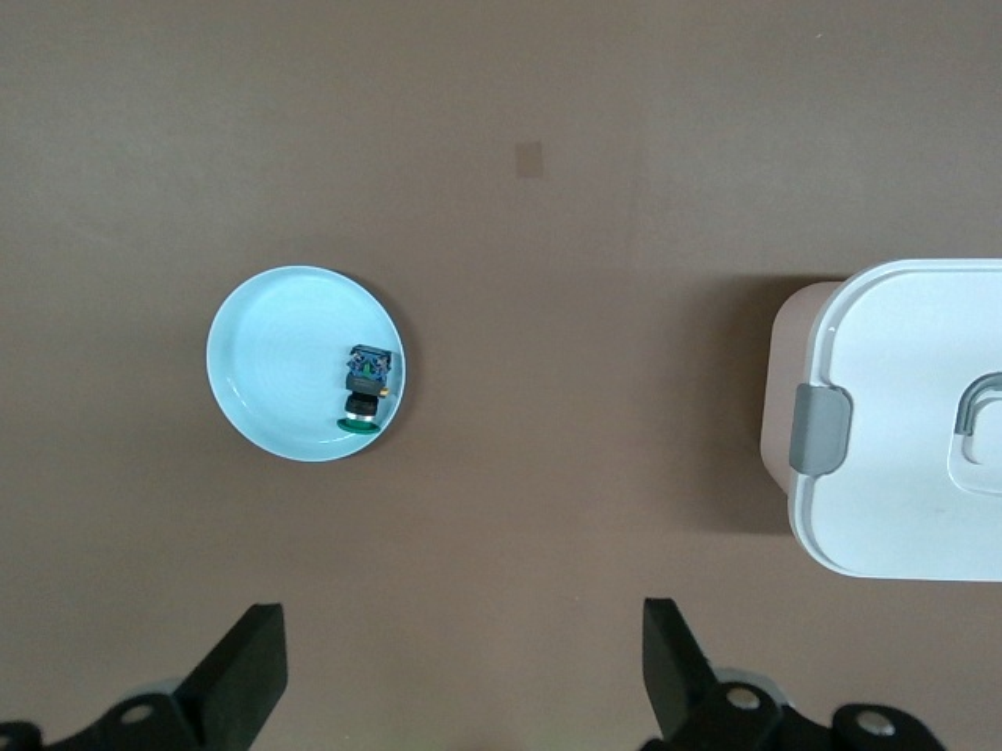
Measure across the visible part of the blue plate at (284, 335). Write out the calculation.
Real size ≈ 18.4 cm
Opposite edges: (306, 266), (306, 460)
Size in pixels = 460 - 266 = 194 px
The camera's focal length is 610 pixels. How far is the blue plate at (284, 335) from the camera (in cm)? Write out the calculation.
Depth = focal length * real size / size in pixels = 610 * 18.4 / 194 = 57.9 cm
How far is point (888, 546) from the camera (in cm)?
44.5
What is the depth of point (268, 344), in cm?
57.0
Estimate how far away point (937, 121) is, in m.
0.520
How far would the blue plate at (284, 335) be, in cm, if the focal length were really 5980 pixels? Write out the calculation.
Depth = focal length * real size / size in pixels = 5980 * 18.4 / 194 = 567.2 cm
